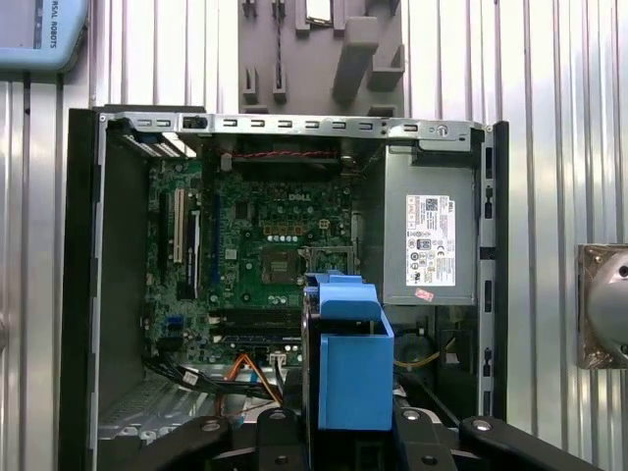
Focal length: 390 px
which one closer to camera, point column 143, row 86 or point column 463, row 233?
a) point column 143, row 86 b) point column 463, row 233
b
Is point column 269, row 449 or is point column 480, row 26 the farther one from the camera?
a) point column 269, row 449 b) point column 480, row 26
b
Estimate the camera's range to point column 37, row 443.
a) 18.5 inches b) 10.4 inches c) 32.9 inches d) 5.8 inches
a
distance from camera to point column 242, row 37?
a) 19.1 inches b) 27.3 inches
a
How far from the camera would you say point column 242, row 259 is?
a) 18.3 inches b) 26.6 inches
a
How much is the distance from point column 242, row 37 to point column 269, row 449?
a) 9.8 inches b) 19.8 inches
b
